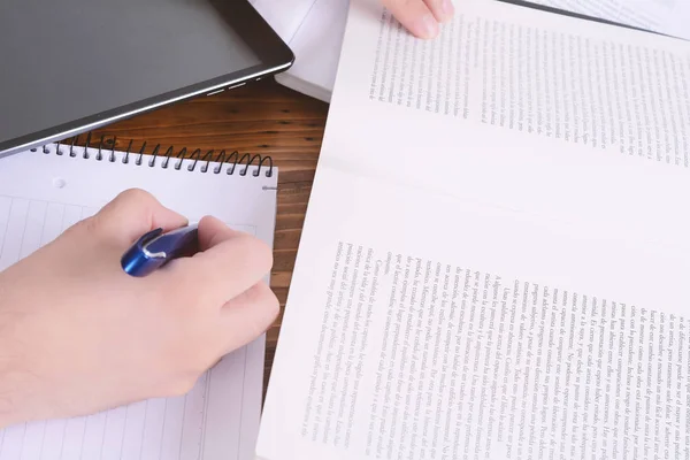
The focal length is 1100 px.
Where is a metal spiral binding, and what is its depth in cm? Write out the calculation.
Pixel: (167, 158)
Endpoints: (33, 148), (273, 167)
Span in pixels = sqrt((273 - 33)^2 + (167 - 148)^2) = 241 px
Physical span: about 15.8 cm
Depth = focal length * physical span / span in pixels = 1100 * 15.8 / 241 = 72.1 cm
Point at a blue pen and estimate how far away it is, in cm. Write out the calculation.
Pixel: (159, 250)
Endpoints: (122, 266), (197, 234)
Span in pixels = sqrt((197 - 122)^2 + (266 - 234)^2) = 82 px
Physical span: about 4.5 cm
Depth = focal length * physical span / span in pixels = 1100 * 4.5 / 82 = 60.4 cm
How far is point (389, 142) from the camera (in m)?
0.72
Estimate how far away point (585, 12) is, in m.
0.81
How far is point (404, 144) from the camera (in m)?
0.72
